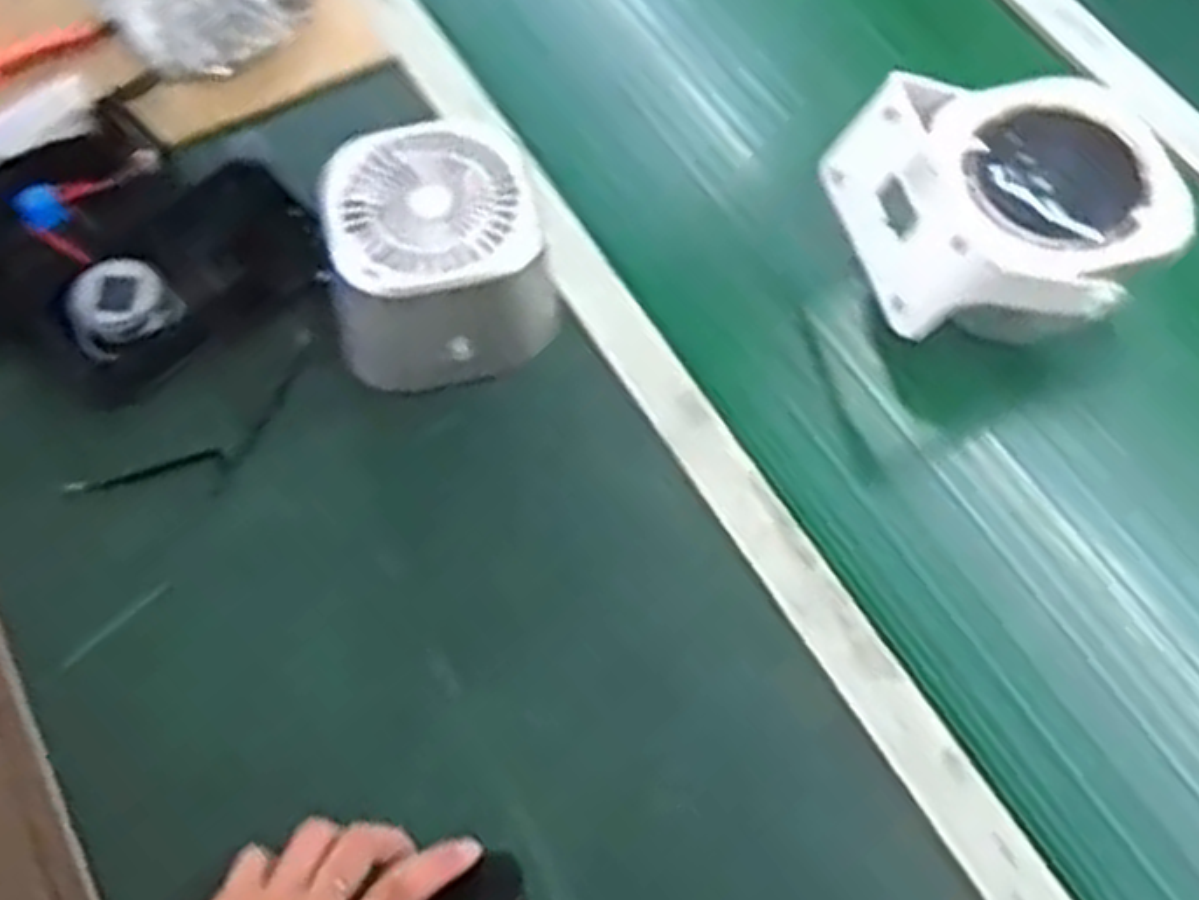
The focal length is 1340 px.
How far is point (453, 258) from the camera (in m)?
0.821
